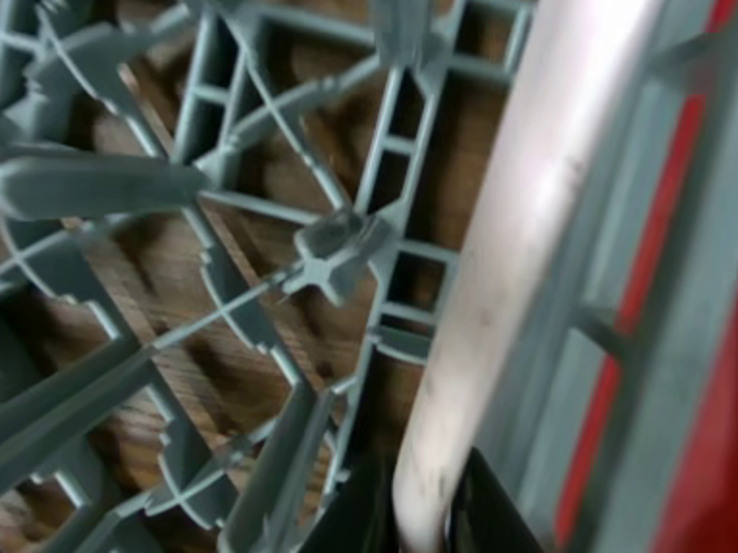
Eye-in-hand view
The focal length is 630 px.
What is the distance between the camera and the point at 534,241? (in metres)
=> Around 0.074 metres
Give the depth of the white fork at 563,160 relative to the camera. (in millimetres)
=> Around 70 millimetres
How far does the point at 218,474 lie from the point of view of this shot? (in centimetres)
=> Around 17.3 centimetres
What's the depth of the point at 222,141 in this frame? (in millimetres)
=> Around 171 millimetres
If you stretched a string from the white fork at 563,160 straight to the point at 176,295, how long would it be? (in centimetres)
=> Around 15.0 centimetres
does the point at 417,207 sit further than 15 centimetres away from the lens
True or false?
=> True
